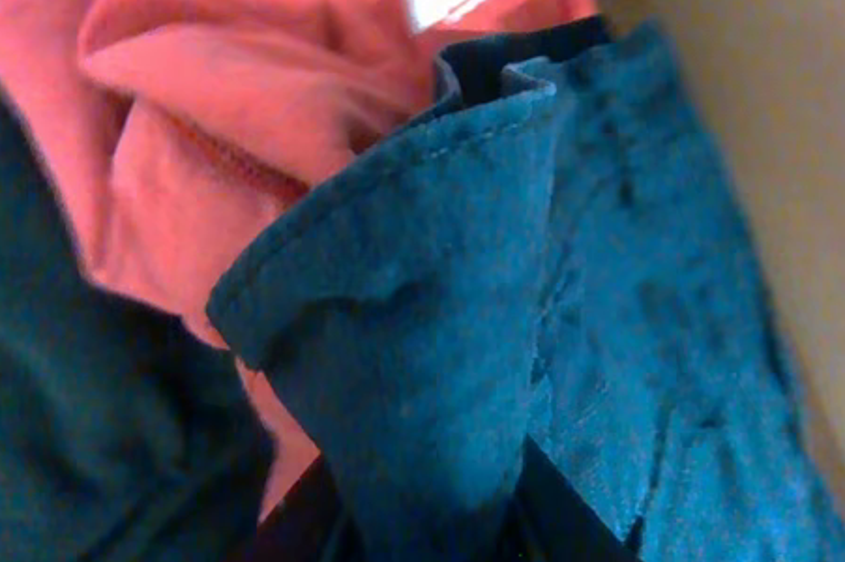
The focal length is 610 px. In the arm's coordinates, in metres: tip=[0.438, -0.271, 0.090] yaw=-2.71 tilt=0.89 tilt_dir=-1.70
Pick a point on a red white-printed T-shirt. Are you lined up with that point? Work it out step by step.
Red white-printed T-shirt: pixel (212, 98)
Spot straight below the gripper: (275, 433)
Offset right in the picture ≈ -0.033 m
Offset up in the picture ≈ 0.065 m
Picture right, in the arm's axes = (cos(yaw), sin(yaw)) = (cos(-2.71), sin(-2.71)) = (-0.908, -0.418)
Picture up, in the arm's axes = (-sin(yaw), cos(yaw)) = (0.418, -0.908)
Move = offset right × picture right + offset up × picture up = -0.033 × (-0.908, -0.418) + 0.065 × (0.418, -0.908) = (0.057, -0.045) m
Goal = tip + move = (0.438, -0.271) + (0.057, -0.045) = (0.495, -0.316) m
Length of the move = √(0.057² + (-0.045)²) = 0.073 m
Lined up (within 0.02 m)? 0.073 ≥ 0.02, so no
